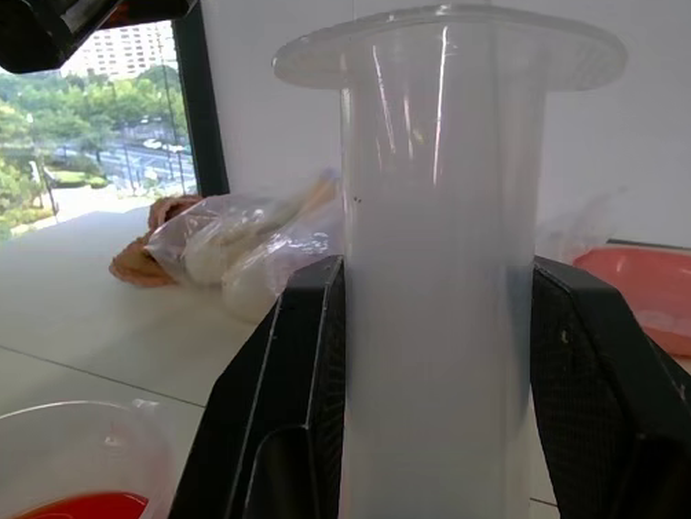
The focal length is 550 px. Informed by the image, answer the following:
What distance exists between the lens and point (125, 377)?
0.40 metres

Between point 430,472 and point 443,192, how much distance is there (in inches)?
1.84

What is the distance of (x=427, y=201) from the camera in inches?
3.31

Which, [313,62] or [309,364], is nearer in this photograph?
[309,364]

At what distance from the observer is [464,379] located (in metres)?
0.09

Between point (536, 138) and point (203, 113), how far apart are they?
33.60 inches

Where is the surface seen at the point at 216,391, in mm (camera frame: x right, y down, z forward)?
(-15, 16, 66)

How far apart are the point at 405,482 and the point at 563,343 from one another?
0.122 ft

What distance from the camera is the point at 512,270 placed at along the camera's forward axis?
87 mm

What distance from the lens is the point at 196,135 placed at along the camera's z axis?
2.909ft

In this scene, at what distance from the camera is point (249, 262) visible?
0.44 m

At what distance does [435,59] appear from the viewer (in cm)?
8.1

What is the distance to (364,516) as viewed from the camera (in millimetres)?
96

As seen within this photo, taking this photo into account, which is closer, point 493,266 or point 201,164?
point 493,266

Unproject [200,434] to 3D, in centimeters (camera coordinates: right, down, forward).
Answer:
(-1.6, 2.0, 6.1)

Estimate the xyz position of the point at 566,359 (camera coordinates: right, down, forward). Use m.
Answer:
(0.030, 0.014, 0.074)

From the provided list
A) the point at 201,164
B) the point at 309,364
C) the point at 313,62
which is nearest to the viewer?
the point at 309,364

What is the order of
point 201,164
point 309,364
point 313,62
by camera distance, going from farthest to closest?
point 201,164 > point 313,62 > point 309,364

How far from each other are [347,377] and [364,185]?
0.111 ft

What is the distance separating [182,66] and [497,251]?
0.85 metres

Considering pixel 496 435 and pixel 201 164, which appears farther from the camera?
pixel 201 164

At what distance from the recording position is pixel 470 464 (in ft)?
0.30
